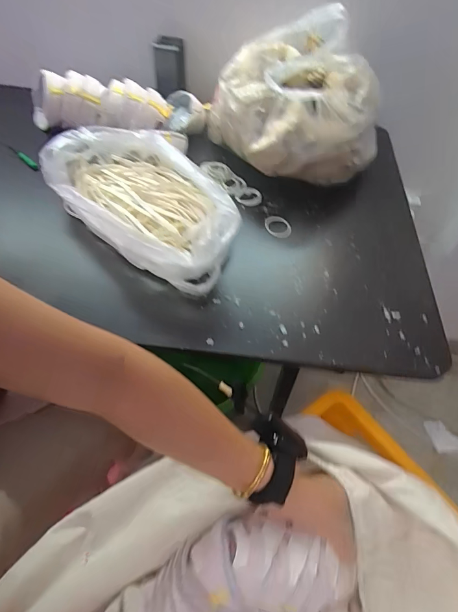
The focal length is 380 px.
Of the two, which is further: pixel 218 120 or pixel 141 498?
pixel 218 120

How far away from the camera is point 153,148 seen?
0.624 meters

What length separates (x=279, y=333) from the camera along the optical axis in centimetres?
51.5

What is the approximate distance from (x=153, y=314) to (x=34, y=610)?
359 mm

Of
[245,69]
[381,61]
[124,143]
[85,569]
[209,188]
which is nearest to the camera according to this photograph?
[85,569]

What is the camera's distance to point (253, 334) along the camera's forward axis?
0.512m

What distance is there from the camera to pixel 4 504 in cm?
49.8

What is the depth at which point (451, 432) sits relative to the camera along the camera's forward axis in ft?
4.137

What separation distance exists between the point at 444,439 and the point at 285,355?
1.046m

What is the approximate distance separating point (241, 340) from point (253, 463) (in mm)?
160

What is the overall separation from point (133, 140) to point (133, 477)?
508 mm

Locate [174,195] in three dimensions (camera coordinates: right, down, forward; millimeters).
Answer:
(-85, -172, 596)

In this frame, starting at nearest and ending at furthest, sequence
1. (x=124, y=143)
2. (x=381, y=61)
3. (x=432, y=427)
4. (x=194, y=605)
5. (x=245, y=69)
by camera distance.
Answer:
1. (x=194, y=605)
2. (x=124, y=143)
3. (x=245, y=69)
4. (x=381, y=61)
5. (x=432, y=427)

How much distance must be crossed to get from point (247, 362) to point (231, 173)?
41.4cm

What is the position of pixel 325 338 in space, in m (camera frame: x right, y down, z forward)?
(0.131, 0.044, 0.516)

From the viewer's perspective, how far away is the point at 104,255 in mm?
594

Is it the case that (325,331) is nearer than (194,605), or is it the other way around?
(194,605)

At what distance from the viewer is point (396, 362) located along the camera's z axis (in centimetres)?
50.4

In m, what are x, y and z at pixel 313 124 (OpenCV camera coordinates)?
(0.143, -0.308, 0.648)

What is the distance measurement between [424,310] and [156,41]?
0.711 meters

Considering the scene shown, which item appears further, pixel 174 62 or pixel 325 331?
pixel 174 62

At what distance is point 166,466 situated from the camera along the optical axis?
1.599ft

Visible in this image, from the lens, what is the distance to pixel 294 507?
0.440 meters
